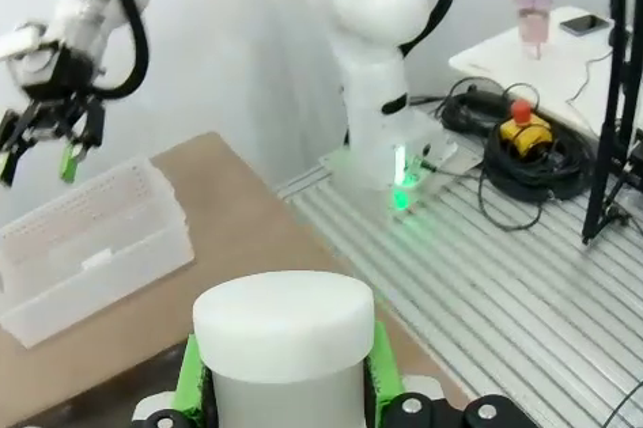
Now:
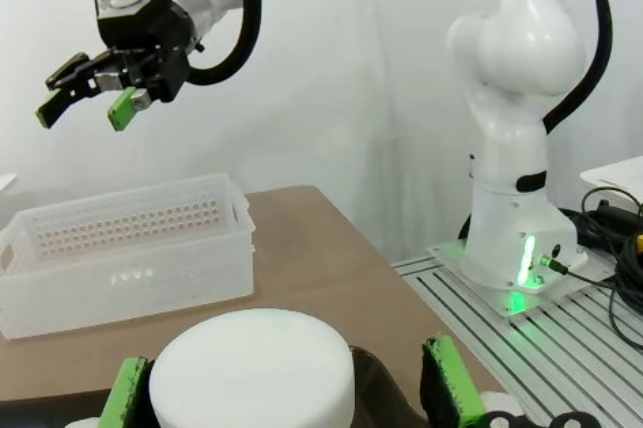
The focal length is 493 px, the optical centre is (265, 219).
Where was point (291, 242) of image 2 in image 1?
[209, 201]
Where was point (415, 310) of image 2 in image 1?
[312, 249]
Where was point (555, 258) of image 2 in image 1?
[426, 158]
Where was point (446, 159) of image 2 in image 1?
[327, 45]
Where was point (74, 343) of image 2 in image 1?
[78, 334]
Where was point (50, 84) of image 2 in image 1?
out of view
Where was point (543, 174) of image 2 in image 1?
[404, 96]
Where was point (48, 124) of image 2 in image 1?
[5, 184]
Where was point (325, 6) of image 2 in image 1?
out of view
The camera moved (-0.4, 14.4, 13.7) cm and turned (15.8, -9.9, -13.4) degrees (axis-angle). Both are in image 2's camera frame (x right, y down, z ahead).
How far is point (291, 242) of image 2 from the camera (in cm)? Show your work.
In image 1: (209, 201)
Lens distortion: small
Corrected for the turn = (209, 201) rotated by (-15.8, 9.9, 13.4) degrees = (283, 335)
Disparity in y = 335 - 242 = 93 px
Pixels from centre = 335 - 219 = 116 px
Depth = (focal length * move down - pixels from centre * move ahead) / disparity = (493 * 14.4 - 116 * 13.7) / 93 = (7099.2 - 1589.2) / 93 = 5510 / 93 = 59.2 cm
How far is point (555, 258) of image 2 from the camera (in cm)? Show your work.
In image 1: (426, 158)
Lens distortion: too large to triangulate
Depth by eye ≈ 64.6 cm
